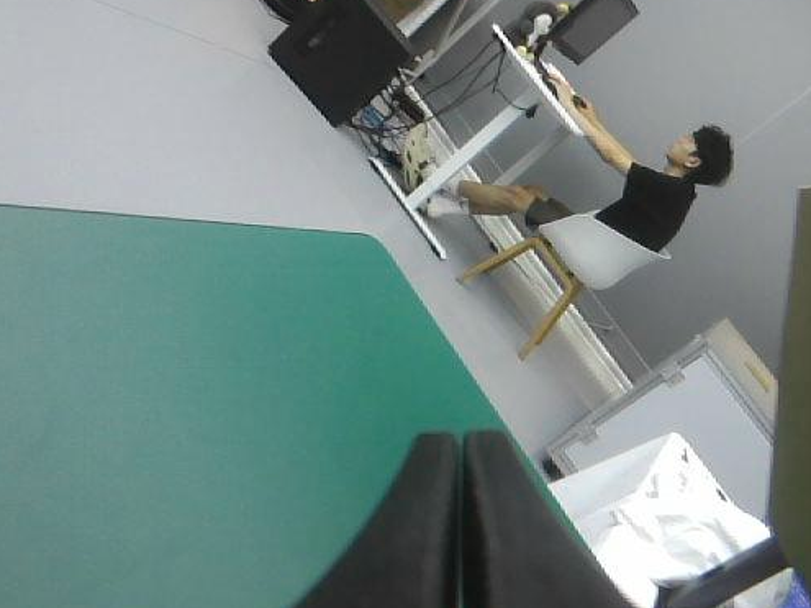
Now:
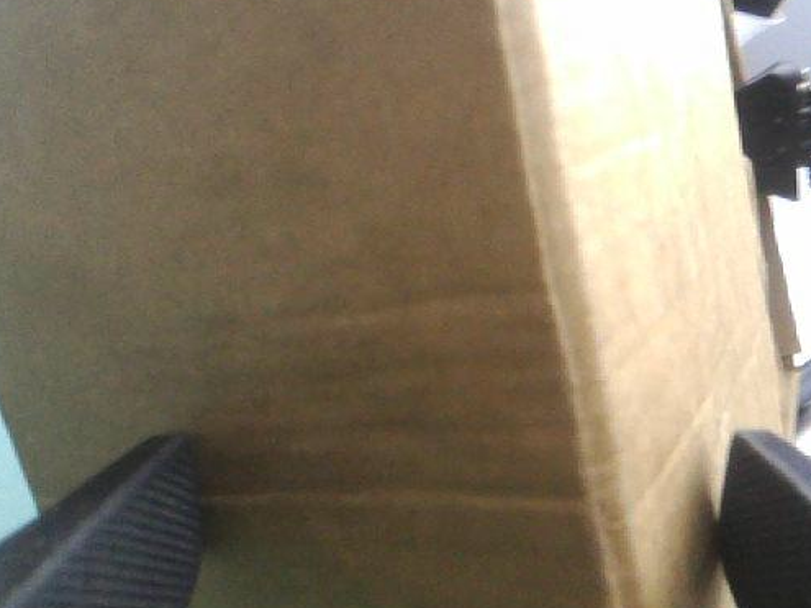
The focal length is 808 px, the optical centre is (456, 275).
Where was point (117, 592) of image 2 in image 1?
on the gripper
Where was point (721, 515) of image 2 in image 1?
on the gripper
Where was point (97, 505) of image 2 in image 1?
on the gripper
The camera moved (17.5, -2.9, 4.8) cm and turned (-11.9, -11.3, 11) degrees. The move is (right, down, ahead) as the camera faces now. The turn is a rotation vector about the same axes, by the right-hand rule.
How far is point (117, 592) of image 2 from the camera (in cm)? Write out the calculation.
Same point in image 1: it moves with the camera, so can't triangulate
Estimated depth ≈ 9.4 cm
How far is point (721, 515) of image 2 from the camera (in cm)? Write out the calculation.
Same point in image 1: it moves with the camera, so can't triangulate
Estimated depth ≈ 12.0 cm
